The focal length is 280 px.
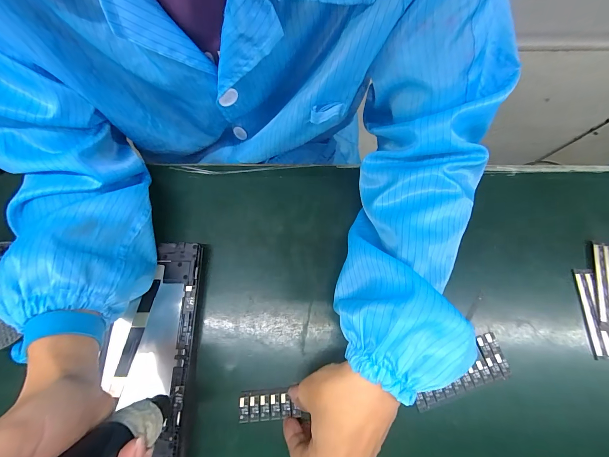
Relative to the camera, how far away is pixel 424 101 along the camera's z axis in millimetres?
221

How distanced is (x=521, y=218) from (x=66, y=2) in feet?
1.48

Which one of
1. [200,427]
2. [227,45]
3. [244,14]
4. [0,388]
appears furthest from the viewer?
[0,388]

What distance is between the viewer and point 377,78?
0.23 meters

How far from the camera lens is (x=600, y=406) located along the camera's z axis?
266 millimetres

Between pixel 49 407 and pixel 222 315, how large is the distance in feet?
0.52

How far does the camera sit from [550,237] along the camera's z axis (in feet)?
1.00

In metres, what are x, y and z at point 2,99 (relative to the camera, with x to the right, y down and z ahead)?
(-0.236, -0.101, 0.216)

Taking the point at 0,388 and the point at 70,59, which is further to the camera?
the point at 0,388

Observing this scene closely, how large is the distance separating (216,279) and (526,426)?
33.7cm

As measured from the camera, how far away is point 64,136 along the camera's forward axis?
0.26 meters

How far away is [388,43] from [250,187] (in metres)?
0.21

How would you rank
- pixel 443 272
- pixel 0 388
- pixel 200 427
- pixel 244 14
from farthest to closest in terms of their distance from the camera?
pixel 0 388 > pixel 200 427 > pixel 443 272 > pixel 244 14

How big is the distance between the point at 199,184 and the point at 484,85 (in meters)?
0.31

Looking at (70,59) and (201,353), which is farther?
(201,353)

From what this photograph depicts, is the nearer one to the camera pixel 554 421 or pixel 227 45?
pixel 227 45

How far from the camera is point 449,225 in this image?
0.755 feet

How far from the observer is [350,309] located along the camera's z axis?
0.20 m

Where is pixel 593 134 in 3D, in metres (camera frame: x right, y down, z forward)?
(0.796, -0.257, 0.760)

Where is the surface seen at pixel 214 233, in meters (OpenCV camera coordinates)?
(-0.106, 0.006, 0.325)

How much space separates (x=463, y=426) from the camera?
26.5cm

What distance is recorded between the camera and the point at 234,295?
304mm

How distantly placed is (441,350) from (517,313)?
0.16m
